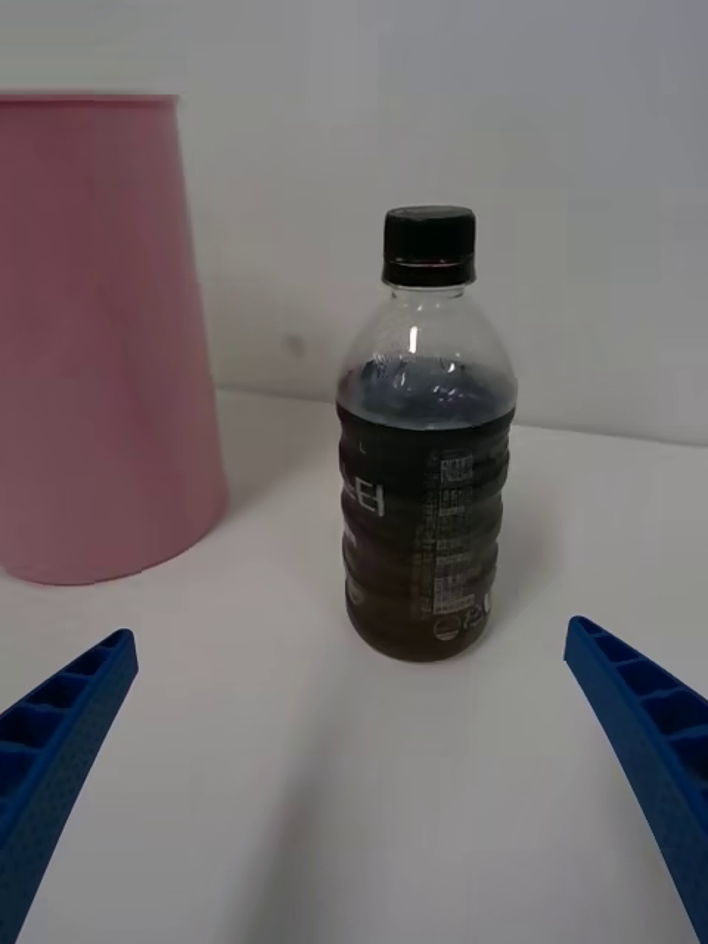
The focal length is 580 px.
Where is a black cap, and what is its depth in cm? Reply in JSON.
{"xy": [416, 247], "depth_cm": 18.4}
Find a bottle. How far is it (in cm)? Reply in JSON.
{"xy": [427, 410], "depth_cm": 19.8}
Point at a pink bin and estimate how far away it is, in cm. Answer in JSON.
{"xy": [109, 421], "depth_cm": 28.0}
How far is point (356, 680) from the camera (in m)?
0.257
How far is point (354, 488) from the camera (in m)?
0.227
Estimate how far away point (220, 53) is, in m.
0.396
